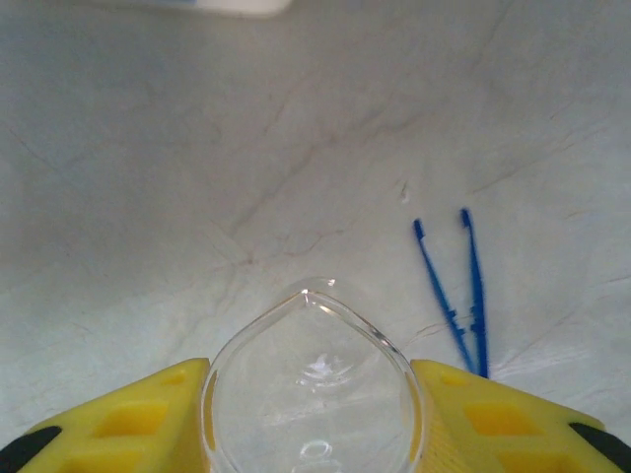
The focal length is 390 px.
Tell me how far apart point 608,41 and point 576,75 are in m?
0.023

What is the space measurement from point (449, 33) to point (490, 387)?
19.1cm

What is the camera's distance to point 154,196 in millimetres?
210

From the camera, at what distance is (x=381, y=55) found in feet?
0.670

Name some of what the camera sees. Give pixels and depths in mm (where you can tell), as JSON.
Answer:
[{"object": "blue tweezers", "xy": [478, 296], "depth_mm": 200}, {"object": "clear glass beaker", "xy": [314, 394]}]

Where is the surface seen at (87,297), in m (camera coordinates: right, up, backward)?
(-0.123, -0.033, -0.212)

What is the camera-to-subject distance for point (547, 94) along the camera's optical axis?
0.199 metres

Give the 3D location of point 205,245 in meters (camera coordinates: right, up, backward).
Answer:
(-0.056, -0.004, -0.209)

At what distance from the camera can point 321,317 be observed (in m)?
0.199

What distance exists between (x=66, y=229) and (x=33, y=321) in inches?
2.18

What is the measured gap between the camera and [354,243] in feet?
0.669

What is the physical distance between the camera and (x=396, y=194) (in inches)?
8.00

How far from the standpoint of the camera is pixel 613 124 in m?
0.197

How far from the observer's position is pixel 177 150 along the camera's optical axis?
210 millimetres

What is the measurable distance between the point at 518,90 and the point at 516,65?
0.013 meters
